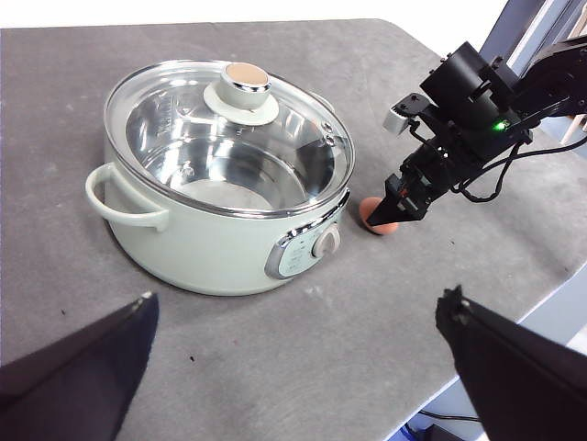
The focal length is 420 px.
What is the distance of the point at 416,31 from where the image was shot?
54.04 inches

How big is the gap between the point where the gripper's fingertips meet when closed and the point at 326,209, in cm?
25.3

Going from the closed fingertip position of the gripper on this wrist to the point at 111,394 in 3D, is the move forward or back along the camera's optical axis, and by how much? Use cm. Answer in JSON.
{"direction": "back", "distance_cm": 3.0}

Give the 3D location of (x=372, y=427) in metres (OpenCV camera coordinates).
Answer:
(0.067, 0.190, 0.386)

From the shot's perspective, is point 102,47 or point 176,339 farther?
point 102,47

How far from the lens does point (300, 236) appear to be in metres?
0.370

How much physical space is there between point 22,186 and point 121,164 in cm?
20.6

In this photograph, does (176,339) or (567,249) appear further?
(567,249)

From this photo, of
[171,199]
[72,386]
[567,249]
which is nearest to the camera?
[72,386]

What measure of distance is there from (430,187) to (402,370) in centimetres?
20.5

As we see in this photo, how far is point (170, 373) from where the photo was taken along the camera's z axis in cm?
37.0

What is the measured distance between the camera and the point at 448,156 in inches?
17.84

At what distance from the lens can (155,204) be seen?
337 mm

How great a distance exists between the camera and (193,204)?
0.329 metres

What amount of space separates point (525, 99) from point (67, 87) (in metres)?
0.595

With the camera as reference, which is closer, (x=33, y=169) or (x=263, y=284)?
(x=263, y=284)

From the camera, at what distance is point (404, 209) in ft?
1.653

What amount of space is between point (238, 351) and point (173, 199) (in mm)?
164

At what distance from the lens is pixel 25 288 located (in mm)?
388

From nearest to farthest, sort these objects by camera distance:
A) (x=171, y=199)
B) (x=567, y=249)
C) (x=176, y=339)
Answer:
1. (x=171, y=199)
2. (x=176, y=339)
3. (x=567, y=249)

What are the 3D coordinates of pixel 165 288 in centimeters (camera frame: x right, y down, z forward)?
(-13.8, 6.9, 42.7)

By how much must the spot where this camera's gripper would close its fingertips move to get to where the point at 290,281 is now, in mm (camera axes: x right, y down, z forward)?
(-11, 42, 340)

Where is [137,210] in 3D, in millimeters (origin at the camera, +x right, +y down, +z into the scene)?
(-136, -8, 350)

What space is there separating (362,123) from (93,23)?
516 mm

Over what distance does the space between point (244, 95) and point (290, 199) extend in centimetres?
16.9

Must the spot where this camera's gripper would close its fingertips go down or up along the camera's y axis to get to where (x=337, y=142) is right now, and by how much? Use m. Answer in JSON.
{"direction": "up", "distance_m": 0.112}

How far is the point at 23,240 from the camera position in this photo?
1.386 feet
